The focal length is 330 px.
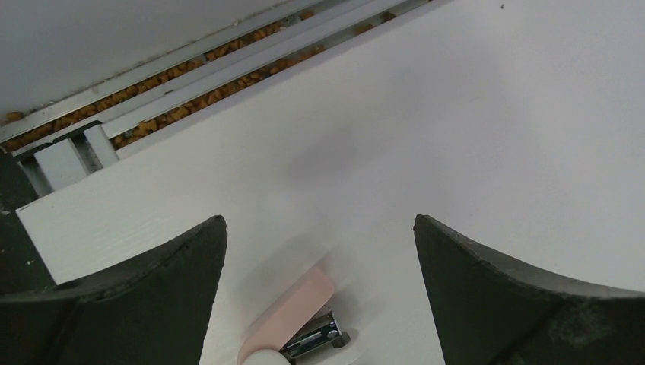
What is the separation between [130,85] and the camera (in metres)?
0.209

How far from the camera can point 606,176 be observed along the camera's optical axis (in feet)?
0.754

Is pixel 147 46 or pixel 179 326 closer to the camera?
pixel 179 326

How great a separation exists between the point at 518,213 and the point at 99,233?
10.01 inches

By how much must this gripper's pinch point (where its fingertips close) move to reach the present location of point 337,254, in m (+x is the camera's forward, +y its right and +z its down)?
(0.046, 0.009, 0.024)

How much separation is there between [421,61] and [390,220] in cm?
10.5

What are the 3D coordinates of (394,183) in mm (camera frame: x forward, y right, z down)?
(205, 43, -1)

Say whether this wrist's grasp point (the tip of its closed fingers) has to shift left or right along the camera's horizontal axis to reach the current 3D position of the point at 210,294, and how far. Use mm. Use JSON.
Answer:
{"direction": "left", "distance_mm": 43}

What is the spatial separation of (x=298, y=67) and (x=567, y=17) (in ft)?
0.657

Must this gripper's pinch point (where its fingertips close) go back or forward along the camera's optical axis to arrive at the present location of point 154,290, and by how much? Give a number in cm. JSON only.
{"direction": "back", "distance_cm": 6.3}

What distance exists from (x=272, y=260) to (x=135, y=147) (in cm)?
10.7

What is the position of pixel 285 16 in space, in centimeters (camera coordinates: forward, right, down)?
(23.1, -2.8, -12.0)

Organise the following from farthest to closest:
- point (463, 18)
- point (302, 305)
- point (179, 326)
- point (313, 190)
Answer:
point (463, 18) > point (313, 190) > point (302, 305) > point (179, 326)

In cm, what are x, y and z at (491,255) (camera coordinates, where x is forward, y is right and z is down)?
(9.6, 4.9, 2.1)

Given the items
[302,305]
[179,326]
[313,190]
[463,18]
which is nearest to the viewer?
[179,326]

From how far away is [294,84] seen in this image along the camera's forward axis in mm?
200

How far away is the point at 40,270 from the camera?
0.576ft

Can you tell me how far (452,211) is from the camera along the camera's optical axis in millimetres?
210

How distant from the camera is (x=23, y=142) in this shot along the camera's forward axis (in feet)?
0.649

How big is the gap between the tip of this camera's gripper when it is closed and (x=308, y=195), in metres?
0.048

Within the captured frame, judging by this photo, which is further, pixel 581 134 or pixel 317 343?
pixel 581 134

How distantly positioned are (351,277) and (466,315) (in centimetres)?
10.4

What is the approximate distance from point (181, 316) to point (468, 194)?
0.590 ft

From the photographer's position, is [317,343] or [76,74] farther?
[76,74]

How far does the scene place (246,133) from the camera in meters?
0.193

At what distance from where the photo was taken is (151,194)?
0.182 metres

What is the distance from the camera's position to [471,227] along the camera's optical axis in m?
0.211
